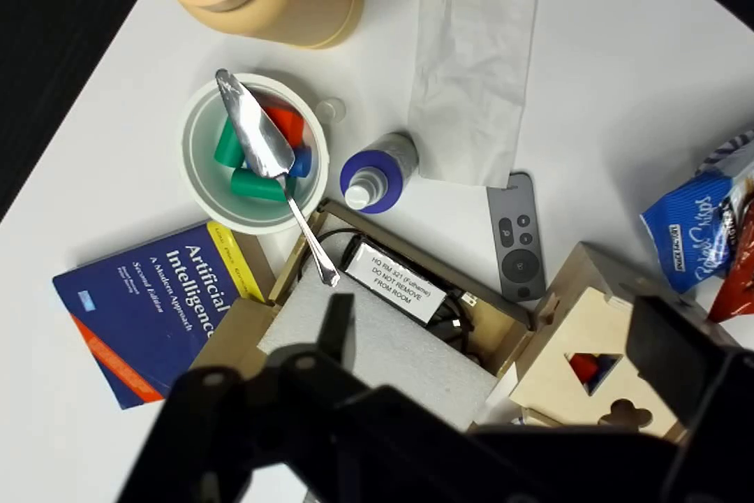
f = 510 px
Going left to right through the image, is the remote control the first of the remote control and the upright spray bottle at column 385, row 172 you would count?
No
Tap the upright spray bottle at column 385, row 172 on its side farthest from the remote control. Does it scoot left or right as the camera sees it?
Right
